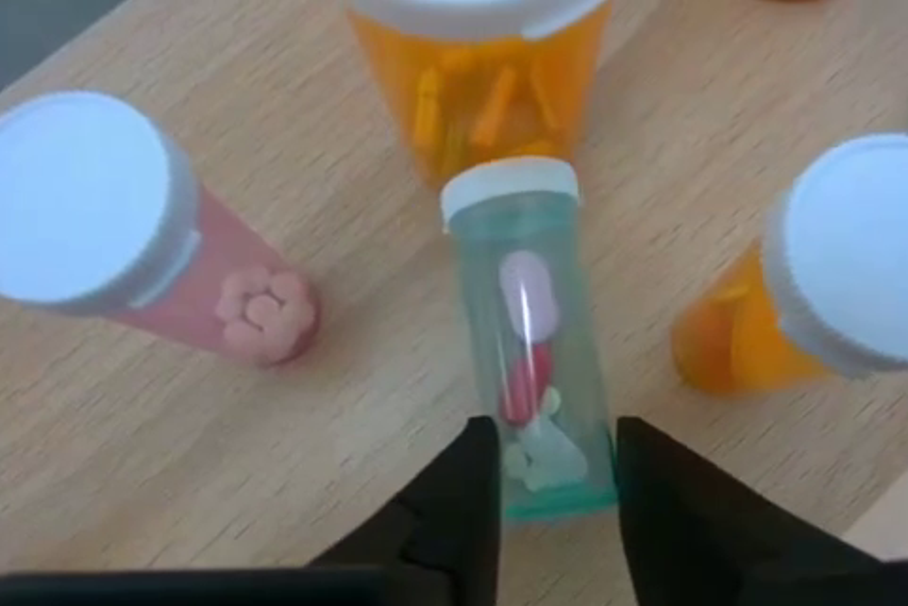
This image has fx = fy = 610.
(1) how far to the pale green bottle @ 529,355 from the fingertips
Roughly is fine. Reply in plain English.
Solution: The pale green bottle @ 529,355 sits 0.02 meters from the gripper's fingertips.
